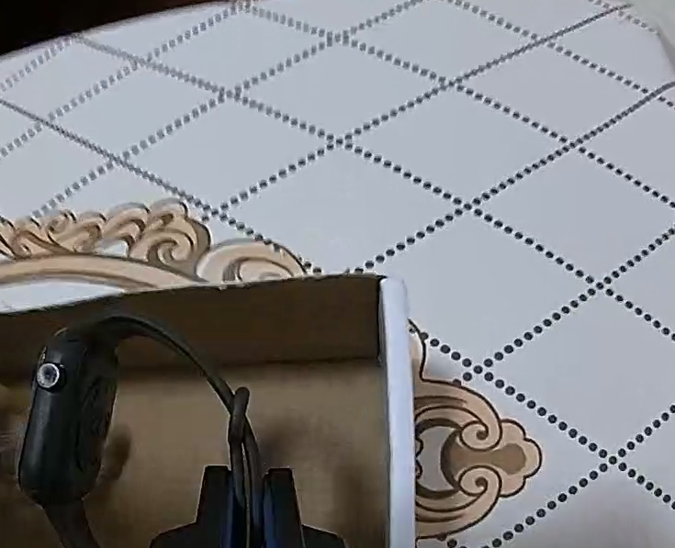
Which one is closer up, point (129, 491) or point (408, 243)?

point (129, 491)

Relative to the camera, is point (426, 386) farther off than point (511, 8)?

no

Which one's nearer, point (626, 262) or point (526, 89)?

point (626, 262)

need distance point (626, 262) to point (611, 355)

1.6 inches

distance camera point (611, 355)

7.8 inches

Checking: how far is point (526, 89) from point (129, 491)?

9.6 inches

